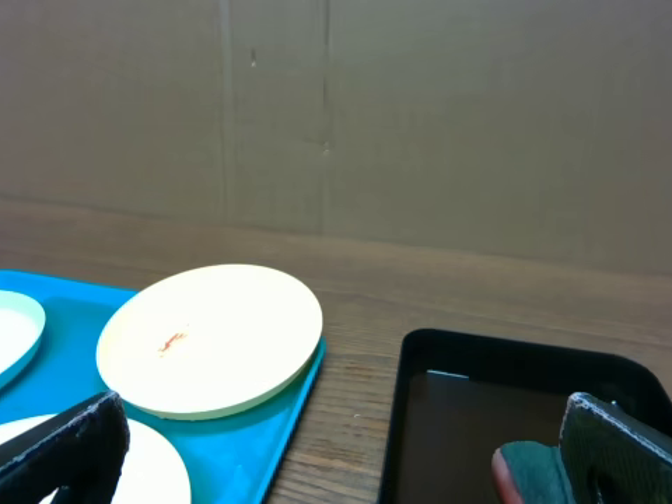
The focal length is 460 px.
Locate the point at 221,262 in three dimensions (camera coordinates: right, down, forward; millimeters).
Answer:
(-144, 13, 576)

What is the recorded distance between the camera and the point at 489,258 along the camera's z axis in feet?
1.980

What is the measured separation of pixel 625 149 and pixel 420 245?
0.896 ft

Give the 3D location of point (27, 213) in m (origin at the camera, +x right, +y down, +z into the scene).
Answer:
(-0.484, -0.060, 0.712)

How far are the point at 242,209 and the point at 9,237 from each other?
0.320m

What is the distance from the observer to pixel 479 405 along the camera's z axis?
1.160ft

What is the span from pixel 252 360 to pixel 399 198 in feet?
1.071

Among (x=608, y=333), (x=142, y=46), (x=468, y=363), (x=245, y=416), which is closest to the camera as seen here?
(x=245, y=416)

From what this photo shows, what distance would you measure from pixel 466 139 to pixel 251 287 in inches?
12.84

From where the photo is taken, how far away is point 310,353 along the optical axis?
1.212 feet

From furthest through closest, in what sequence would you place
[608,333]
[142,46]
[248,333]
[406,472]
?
1. [142,46]
2. [608,333]
3. [248,333]
4. [406,472]

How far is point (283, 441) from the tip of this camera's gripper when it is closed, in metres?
0.236

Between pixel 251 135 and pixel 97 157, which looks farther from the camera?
pixel 97 157

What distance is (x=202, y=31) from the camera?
59.8 centimetres

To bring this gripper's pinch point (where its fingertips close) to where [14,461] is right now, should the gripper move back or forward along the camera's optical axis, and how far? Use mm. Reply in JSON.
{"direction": "back", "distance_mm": 30}

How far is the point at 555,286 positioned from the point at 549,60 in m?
0.263

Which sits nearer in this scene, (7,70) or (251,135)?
(251,135)

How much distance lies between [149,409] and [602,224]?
551mm

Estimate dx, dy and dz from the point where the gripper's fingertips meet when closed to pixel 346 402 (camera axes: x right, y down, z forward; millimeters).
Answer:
(7, 85, 264)

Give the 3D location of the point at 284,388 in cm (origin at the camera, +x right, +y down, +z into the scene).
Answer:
(-4.1, 10.9, 36.4)

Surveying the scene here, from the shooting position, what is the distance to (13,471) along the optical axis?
64mm

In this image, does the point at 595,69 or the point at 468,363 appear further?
the point at 595,69

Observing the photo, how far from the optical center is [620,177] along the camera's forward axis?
542 millimetres

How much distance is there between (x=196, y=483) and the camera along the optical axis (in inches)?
11.32

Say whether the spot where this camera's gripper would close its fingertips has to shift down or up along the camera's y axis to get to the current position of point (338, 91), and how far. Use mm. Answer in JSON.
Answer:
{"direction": "up", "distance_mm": 242}

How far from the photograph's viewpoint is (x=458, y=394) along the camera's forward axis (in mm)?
364

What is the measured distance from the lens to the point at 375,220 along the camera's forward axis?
639 millimetres
